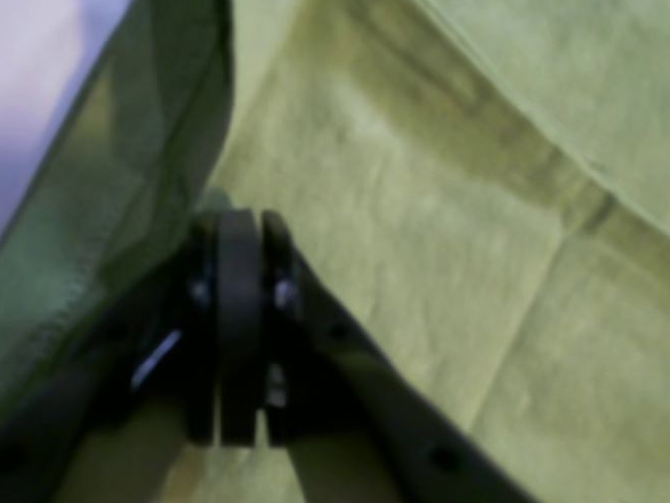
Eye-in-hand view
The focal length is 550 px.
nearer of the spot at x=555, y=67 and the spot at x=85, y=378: the spot at x=85, y=378
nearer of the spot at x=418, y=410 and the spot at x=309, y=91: the spot at x=418, y=410
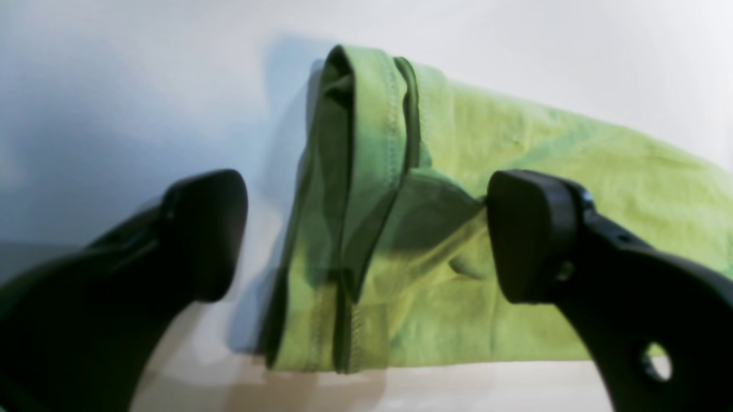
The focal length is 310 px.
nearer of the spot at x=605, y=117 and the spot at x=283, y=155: the spot at x=283, y=155
